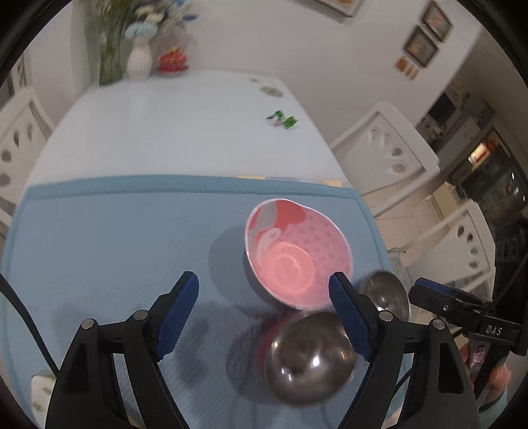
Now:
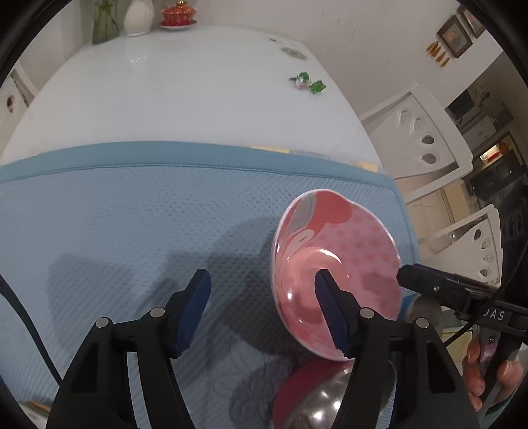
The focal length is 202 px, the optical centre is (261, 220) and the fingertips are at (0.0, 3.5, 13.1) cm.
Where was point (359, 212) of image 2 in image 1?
[311, 213]
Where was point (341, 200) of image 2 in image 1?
[295, 205]
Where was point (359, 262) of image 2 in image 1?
[320, 251]
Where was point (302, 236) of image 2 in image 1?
[271, 232]
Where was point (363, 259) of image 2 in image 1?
[322, 249]
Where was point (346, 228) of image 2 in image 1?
[305, 226]
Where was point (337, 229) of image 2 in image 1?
[298, 227]
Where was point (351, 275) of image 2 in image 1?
[315, 261]
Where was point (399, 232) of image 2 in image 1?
[362, 231]
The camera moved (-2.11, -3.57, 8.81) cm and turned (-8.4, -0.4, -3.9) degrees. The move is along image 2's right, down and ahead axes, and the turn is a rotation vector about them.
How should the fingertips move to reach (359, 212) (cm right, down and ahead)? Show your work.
In image 1: (311, 213)
Lens distortion: too large to triangulate
Estimated depth ≈ 17.7 cm
Right of the camera ≈ 9.3 cm
Down from the camera ≈ -0.8 cm
Offset = (right, down, depth) - fingertips = (9.3, -0.8, 17.7) - (0.0, 3.5, 13.1) = (9.3, -4.3, 4.6) cm
Between the fingers? no
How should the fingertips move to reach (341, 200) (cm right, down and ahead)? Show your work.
In image 1: (295, 205)
Lens distortion: too large to triangulate
Estimated depth ≈ 16.9 cm
Right of the camera ≈ 7.0 cm
Down from the camera ≈ -1.7 cm
Offset = (right, down, depth) - fingertips = (7.0, -1.7, 16.9) - (0.0, 3.5, 13.1) = (7.0, -5.2, 3.8) cm
Between the fingers? no
